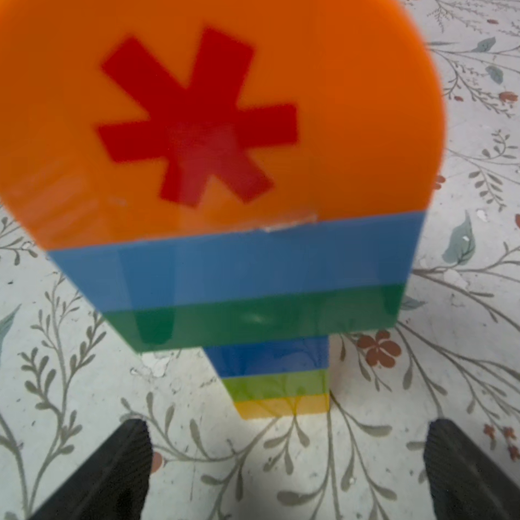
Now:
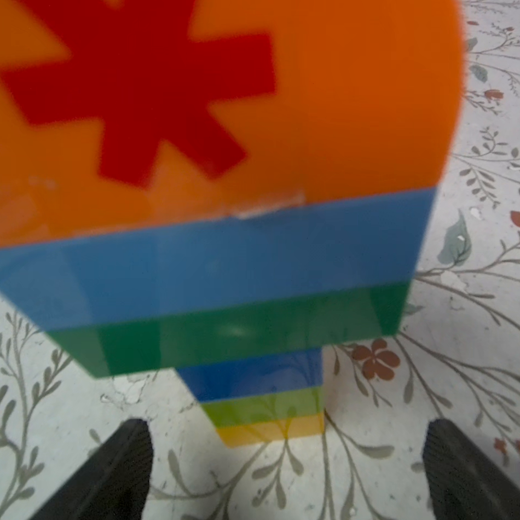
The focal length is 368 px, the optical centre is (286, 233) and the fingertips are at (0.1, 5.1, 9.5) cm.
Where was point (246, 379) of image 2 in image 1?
[260, 359]
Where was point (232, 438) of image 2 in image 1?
[246, 412]
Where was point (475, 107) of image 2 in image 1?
[489, 111]
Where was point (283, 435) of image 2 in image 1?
[292, 411]
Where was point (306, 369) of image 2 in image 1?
[314, 354]
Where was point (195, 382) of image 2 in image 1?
[217, 360]
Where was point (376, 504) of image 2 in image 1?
[373, 476]
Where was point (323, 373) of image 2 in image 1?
[330, 358]
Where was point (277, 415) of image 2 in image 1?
[287, 393]
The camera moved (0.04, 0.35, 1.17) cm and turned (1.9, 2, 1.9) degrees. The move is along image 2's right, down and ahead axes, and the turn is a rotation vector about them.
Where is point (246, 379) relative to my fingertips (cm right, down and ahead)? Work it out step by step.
Same point in image 1: (260, 359)
Lens distortion: small
Corrected for the turn = (260, 359) rotated by (-1.9, -2, -1.9) degrees = (251, 374)
Disparity in x = 251 - 246 = 5 px, too small to triangulate
Depth ≈ 8.3 cm
Right of the camera ≈ -0.9 cm
Down from the camera ≈ 3.1 cm
Offset = (right, down, depth) - fingertips = (-0.9, 3.1, 8.3) - (0.1, 5.1, 9.5) = (-1.0, -2.0, -1.2) cm
Between the fingers? no
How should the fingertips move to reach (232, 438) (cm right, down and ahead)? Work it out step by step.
Same point in image 1: (246, 412)
Lens distortion: small
Corrected for the turn = (246, 412) rotated by (-1.9, -2, -1.9) degrees = (238, 430)
Disparity in y = 430 - 438 = -8 px, too small to triangulate
Depth ≈ 11.2 cm
Right of the camera ≈ -1.7 cm
Down from the camera ≈ 5.9 cm
Offset = (right, down, depth) - fingertips = (-1.7, 5.9, 11.2) - (0.1, 5.1, 9.5) = (-1.8, 0.8, 1.7) cm
Between the fingers? maybe
